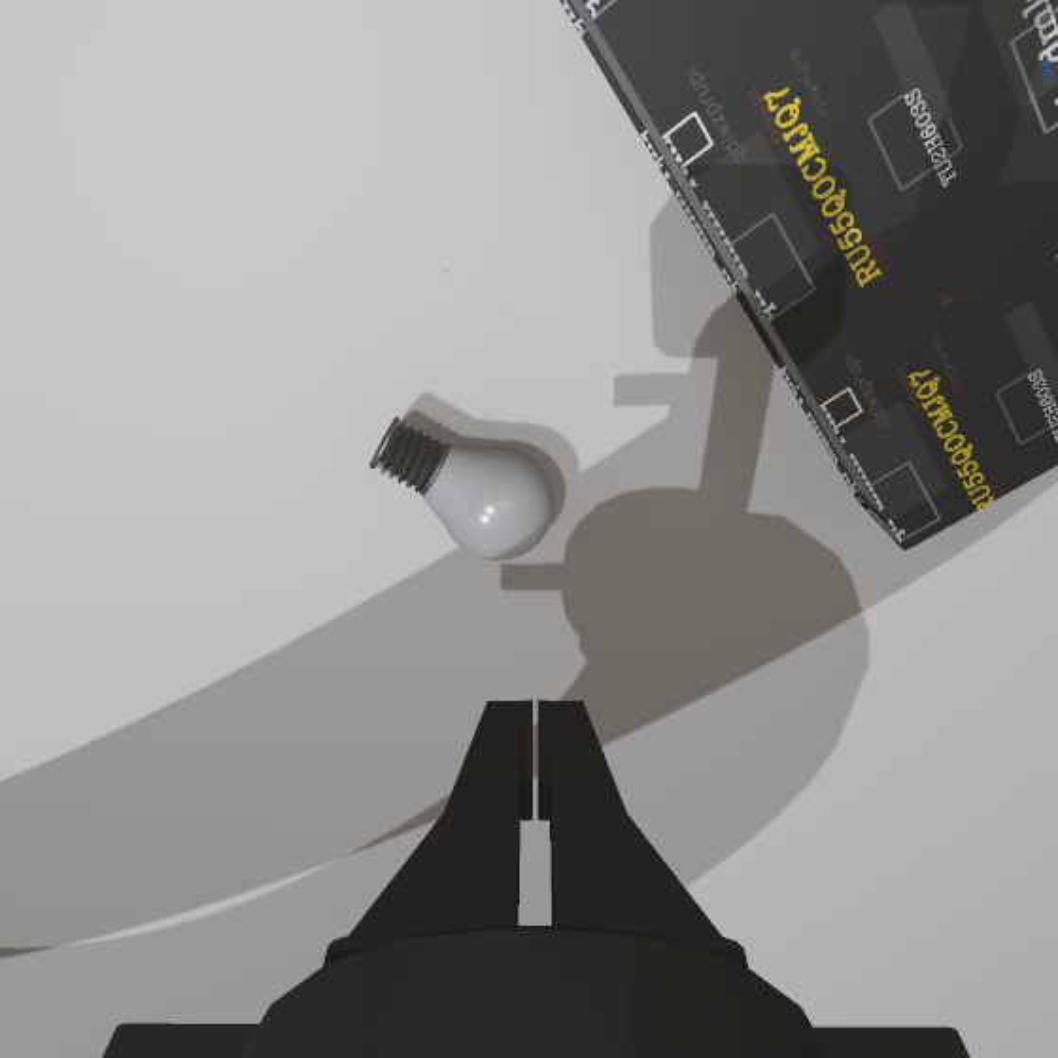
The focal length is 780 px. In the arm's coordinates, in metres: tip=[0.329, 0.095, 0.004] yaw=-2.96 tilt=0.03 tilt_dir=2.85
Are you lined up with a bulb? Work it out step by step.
Bulb: at (473, 490)
Going straight down, the gripper lands at: (526, 506)
Offset right in the image ≈ -0.014 m
Offset up in the image ≈ 0.005 m
Image right, in the arm's axes = (cos(yaw), sin(yaw)) = (cos(-2.96), sin(-2.96)) = (-0.984, -0.181)
Image up, in the arm's axes = (-sin(yaw), cos(yaw)) = (0.181, -0.984)
Move = offset right × image right + offset up × image up = -0.014 × (-0.984, -0.181) + 0.005 × (0.181, -0.984) = (0.015, -0.002) m
Goal = tip + move = (0.329, 0.095) + (0.015, -0.002) = (0.344, 0.093) m
Length of the move = √(0.015² + (-0.002)²) = 0.015 m
Lined up (within 0.02 m)? 0.015 < 0.02, so yes
